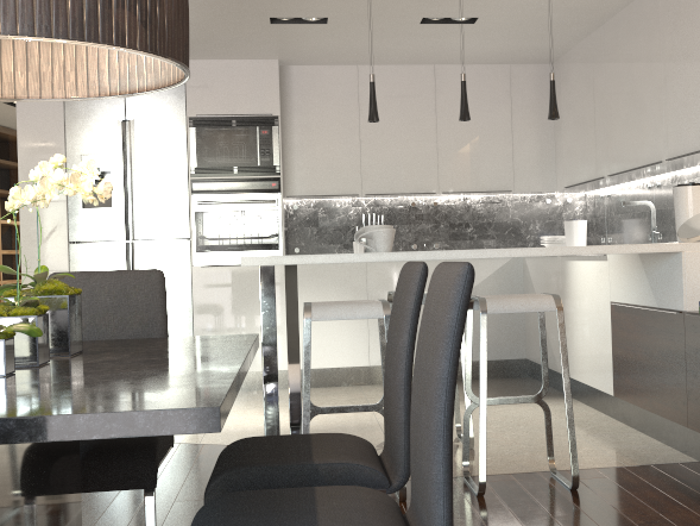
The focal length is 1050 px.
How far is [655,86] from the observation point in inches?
234

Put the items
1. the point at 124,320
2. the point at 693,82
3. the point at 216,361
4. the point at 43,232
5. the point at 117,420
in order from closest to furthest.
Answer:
the point at 117,420, the point at 216,361, the point at 124,320, the point at 693,82, the point at 43,232

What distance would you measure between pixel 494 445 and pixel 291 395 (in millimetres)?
1062

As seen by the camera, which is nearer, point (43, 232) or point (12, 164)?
point (43, 232)

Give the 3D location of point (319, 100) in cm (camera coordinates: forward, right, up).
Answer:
(825, -24, 127)

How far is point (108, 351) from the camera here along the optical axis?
9.01 feet

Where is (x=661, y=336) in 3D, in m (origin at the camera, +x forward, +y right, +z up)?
(4.98, 1.51, -0.36)

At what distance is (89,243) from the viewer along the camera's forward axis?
7921 mm

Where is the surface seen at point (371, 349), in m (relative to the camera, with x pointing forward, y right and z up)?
(8.02, 0.17, -0.66)

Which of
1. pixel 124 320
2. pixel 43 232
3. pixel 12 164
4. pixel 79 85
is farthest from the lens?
pixel 12 164

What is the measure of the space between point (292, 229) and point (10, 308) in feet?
20.2

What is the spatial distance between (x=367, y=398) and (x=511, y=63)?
9.72ft

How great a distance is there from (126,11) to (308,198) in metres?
6.22

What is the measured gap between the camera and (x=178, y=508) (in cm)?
428

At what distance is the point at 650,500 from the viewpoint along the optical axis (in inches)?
157

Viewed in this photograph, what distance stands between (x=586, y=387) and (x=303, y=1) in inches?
116

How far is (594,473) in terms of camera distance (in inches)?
178

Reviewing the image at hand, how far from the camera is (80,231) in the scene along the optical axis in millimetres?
7927

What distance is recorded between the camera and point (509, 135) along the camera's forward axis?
328 inches

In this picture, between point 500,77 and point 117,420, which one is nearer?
point 117,420

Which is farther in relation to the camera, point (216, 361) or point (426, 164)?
point (426, 164)

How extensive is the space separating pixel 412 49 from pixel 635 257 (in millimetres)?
2978

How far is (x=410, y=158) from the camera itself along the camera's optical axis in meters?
8.29
